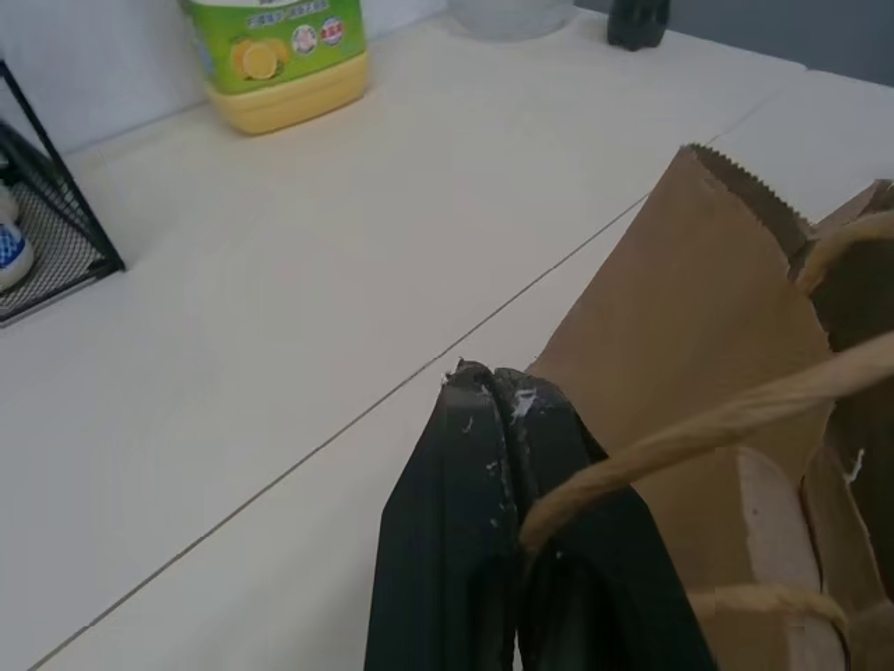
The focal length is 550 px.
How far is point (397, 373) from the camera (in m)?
0.308
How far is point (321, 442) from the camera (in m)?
0.279
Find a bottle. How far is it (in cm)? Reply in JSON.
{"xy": [284, 62], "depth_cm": 47.1}
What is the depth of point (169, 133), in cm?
52.1
